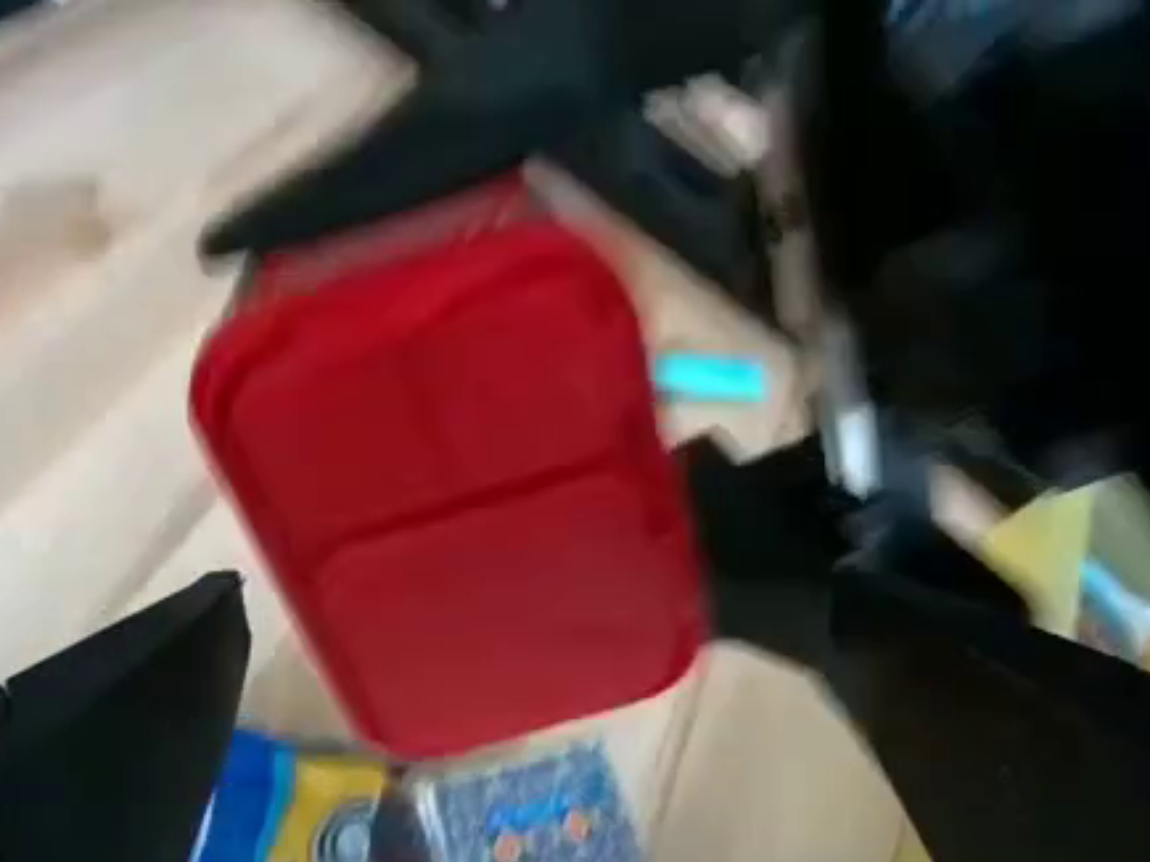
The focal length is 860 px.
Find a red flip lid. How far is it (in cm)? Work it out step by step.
Location: (424, 419)
Endpoints: (266, 554), (656, 437)
Apparent span = sqrt((656 - 266)**2 + (554 - 437)**2) = 407 px
Physical span ~ 4.5 cm
Depth = focal length * physical span / apparent span = 860 * 4.5 / 407 = 9.5 cm
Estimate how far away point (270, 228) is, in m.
0.115
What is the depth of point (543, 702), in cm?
11.2
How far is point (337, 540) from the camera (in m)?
0.098
